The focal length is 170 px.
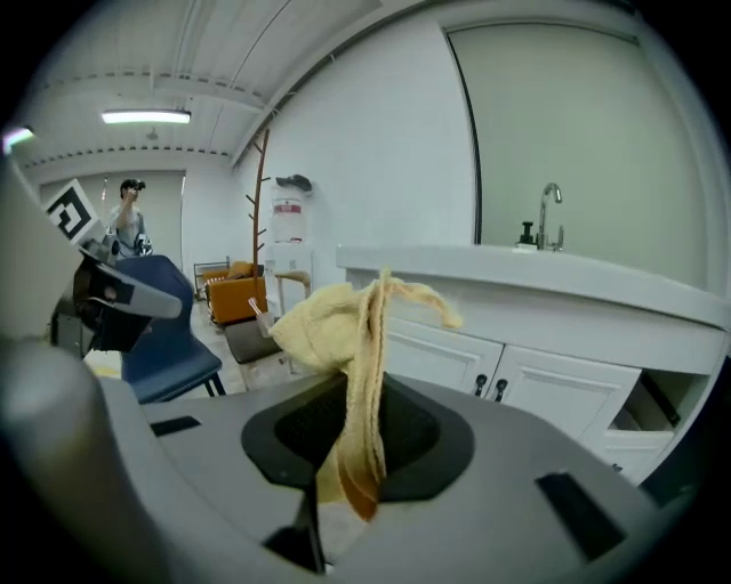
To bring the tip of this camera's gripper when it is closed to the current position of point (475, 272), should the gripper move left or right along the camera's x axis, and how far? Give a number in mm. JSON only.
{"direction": "right", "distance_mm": 165}

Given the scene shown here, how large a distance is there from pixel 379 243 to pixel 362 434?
0.887 m

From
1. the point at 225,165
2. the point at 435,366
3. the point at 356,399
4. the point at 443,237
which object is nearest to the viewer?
the point at 356,399

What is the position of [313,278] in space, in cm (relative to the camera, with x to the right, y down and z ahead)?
(-39.4, -8.6, 131.3)

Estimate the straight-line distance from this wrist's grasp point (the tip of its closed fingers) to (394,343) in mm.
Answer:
275

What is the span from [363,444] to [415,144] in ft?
3.436

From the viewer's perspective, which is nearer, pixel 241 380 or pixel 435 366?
pixel 435 366

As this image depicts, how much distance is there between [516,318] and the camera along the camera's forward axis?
213 millimetres

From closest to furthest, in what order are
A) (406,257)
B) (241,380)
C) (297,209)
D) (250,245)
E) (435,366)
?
(406,257) < (435,366) < (241,380) < (297,209) < (250,245)

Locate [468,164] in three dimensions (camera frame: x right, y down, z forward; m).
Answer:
(0.442, -0.530, 0.570)

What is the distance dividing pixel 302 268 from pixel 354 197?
62.6cm

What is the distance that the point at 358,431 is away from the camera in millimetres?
92

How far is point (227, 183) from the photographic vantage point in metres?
2.806

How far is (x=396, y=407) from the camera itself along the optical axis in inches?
3.02

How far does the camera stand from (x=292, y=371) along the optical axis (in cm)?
108.5

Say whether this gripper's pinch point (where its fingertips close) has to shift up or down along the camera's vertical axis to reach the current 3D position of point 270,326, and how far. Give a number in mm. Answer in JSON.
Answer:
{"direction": "down", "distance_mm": 116}

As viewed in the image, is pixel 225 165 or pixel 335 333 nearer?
pixel 335 333

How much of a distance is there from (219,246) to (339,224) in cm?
350.1

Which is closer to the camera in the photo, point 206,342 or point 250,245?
point 206,342

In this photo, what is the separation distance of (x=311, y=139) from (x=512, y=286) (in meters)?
1.710

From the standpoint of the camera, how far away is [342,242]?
3.526 ft

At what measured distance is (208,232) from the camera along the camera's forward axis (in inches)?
108.50

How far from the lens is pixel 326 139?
41.29 inches

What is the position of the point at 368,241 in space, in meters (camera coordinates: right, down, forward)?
(0.023, -0.274, 0.951)

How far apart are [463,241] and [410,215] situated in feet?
0.906

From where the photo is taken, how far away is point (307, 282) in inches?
27.65

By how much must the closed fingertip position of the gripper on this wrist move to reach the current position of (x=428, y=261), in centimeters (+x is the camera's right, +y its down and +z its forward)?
(10.8, -9.7, 15.1)
